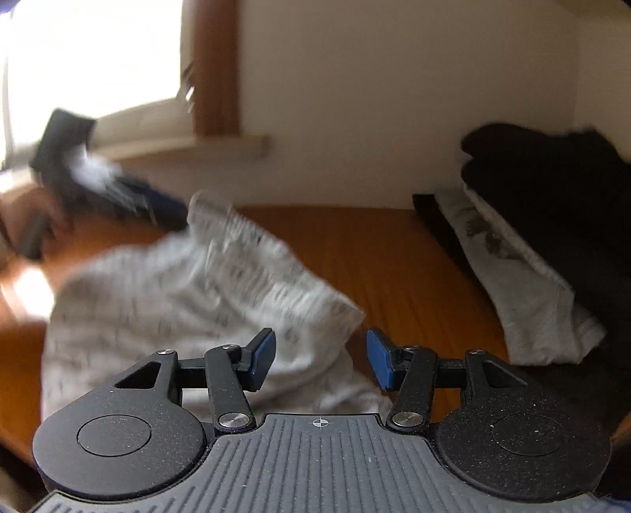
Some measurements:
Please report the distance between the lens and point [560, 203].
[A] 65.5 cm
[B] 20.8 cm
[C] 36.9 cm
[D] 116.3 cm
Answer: B
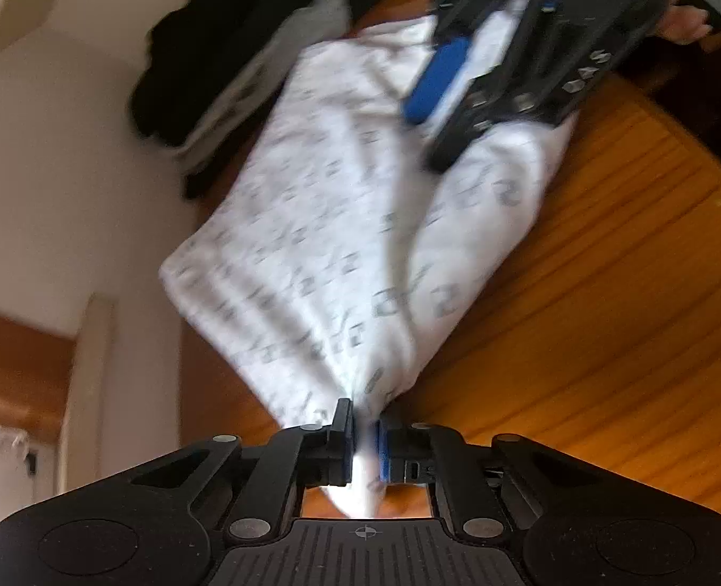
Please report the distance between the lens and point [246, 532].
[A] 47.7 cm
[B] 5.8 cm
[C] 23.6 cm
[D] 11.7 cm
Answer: B
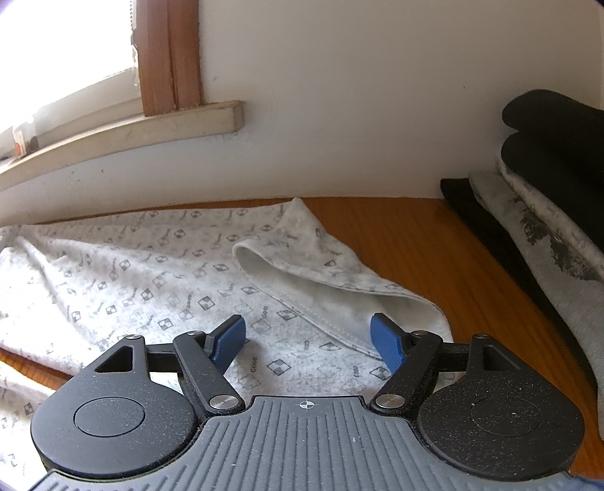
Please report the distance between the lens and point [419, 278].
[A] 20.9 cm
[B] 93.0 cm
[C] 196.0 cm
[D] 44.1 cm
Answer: A
